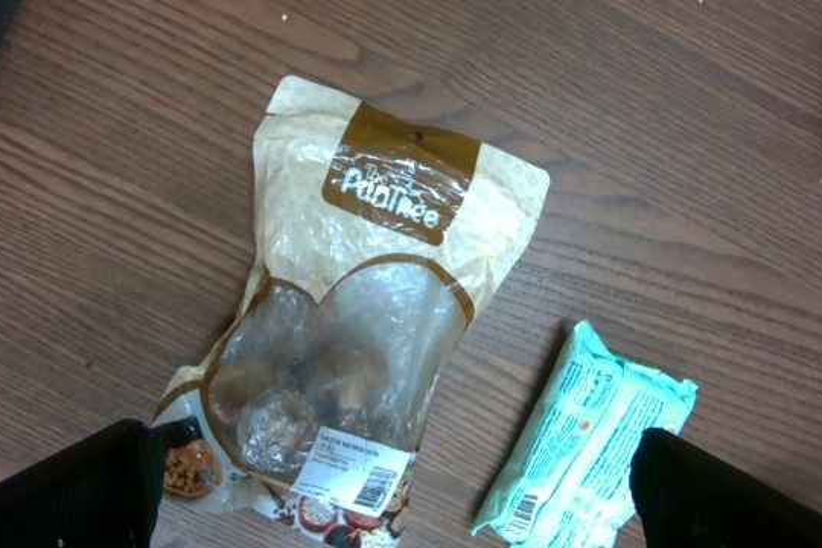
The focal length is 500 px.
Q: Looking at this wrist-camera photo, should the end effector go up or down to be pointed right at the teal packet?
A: down
